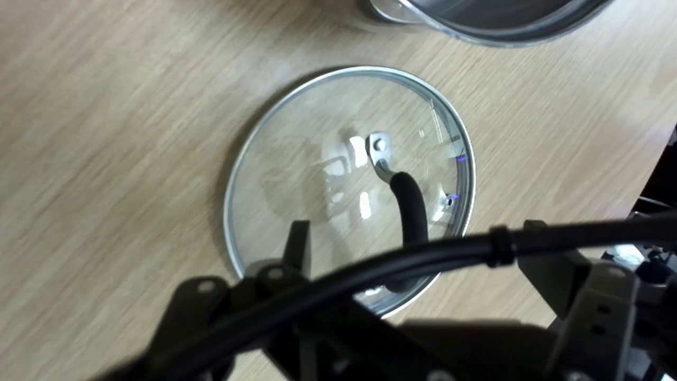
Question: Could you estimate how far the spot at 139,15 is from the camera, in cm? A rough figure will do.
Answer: From the lens, the spot at 139,15 is about 17cm away.

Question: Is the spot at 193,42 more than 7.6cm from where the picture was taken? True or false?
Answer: True.

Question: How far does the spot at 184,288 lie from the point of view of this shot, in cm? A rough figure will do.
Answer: Looking through the camera, the spot at 184,288 is about 11cm away.

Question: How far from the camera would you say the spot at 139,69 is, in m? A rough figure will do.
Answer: The spot at 139,69 has a depth from the camera of 0.18m.

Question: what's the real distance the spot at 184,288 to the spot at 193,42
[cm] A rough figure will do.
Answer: The straight-line distance between the spot at 184,288 and the spot at 193,42 is 13cm.

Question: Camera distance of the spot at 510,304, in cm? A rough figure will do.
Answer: From the lens, the spot at 510,304 is about 34cm away.

